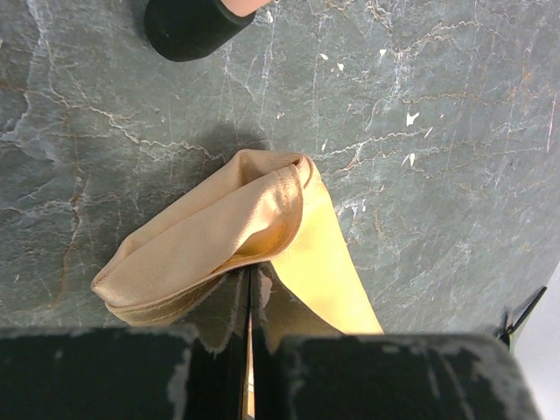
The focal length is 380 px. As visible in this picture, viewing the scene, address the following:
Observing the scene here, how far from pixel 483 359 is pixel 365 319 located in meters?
0.189

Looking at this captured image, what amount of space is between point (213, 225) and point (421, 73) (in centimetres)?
13.6

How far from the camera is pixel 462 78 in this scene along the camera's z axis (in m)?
0.219

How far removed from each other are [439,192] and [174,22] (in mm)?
214

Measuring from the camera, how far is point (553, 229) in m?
0.524

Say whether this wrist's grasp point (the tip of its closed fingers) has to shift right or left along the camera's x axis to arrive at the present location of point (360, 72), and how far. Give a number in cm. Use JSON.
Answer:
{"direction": "right", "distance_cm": 4.6}

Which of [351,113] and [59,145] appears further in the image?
[351,113]

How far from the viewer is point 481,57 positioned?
22.4cm

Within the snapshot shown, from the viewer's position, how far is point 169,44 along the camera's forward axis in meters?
0.094

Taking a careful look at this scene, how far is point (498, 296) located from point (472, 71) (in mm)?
345

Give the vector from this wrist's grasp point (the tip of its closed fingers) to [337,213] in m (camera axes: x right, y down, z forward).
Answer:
(0.040, -0.018, 0.041)

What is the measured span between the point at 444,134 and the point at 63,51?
0.207 metres

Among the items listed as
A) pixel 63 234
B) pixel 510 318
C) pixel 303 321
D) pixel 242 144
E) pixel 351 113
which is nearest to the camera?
pixel 303 321

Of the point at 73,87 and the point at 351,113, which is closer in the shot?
the point at 73,87

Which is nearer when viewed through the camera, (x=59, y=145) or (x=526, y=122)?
(x=59, y=145)

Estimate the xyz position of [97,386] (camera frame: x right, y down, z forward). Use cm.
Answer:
(-1.5, 1.4, 3.0)

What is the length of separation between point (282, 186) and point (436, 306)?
0.876ft

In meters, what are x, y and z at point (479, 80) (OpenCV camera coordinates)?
(0.118, -0.077, 0.232)

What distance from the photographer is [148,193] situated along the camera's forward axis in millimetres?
118

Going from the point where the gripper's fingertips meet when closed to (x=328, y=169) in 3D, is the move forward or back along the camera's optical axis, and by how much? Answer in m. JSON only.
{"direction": "forward", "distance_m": 0.023}

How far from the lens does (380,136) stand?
188 millimetres

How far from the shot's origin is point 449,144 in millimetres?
238

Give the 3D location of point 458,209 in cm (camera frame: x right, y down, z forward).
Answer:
(13.1, 0.0, 28.7)

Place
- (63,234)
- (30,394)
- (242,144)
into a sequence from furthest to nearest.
(242,144) > (63,234) > (30,394)

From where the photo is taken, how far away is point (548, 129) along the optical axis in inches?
13.79

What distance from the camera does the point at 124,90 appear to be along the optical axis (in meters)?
0.102

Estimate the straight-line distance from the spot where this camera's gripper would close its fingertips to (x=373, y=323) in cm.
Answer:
10.8
